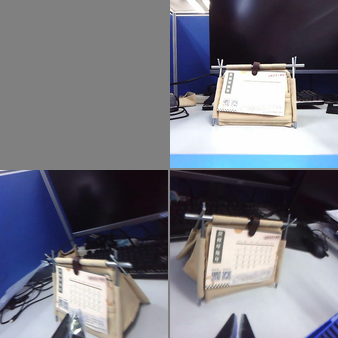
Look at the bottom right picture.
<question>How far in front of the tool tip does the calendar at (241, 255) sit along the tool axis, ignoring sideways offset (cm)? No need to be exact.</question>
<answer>22</answer>
